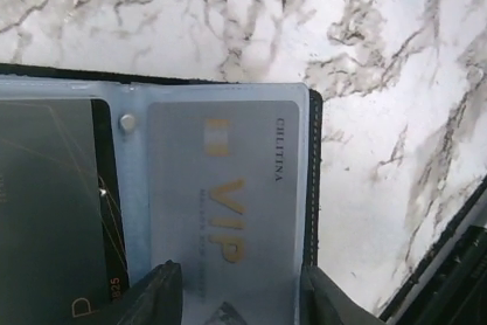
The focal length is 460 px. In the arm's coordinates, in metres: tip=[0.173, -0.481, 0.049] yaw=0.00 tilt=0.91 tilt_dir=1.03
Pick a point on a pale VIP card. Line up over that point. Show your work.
Pale VIP card: at (225, 195)
Where the gripper would land: (238, 276)
Error right in the image ≈ -0.007 m
Error up in the image ≈ 0.027 m
Image right, in the arm's axes = (cos(yaw), sin(yaw)) = (cos(0.00), sin(0.00)) = (1.000, 0.000)
Image up, in the arm's axes = (-sin(yaw), cos(yaw)) = (0.000, 1.000)
Move = error right × image right + error up × image up = -0.007 × (1.000, 0.000) + 0.027 × (0.000, 1.000) = (-0.007, 0.027) m
Goal = tip + move = (0.173, -0.481) + (-0.007, 0.027) = (0.166, -0.454) m
Length of the move = √((-0.007)² + 0.027²) = 0.028 m
Lined up to begin with (within 0.02 m)? 0.028 ≥ 0.02, so no
